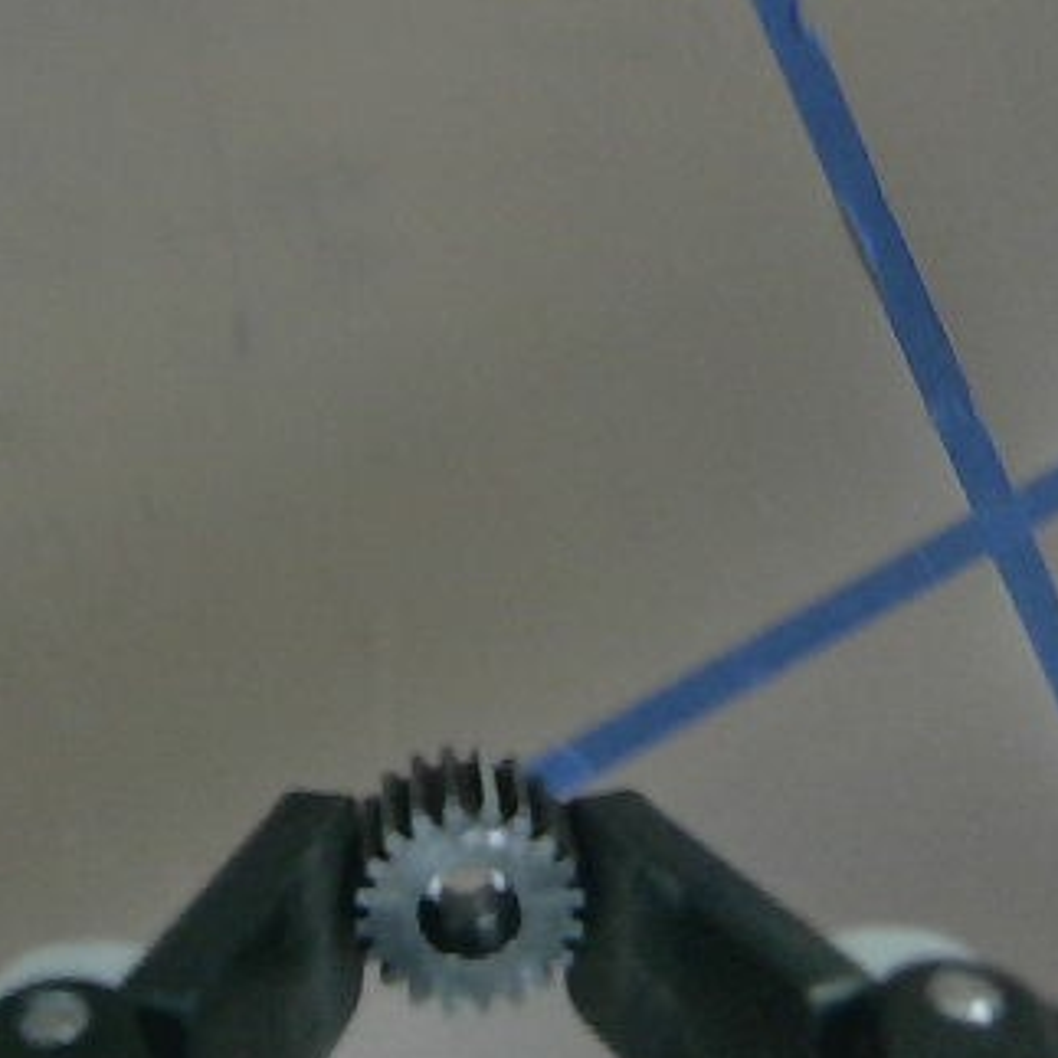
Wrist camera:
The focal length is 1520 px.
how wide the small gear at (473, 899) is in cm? 1.9
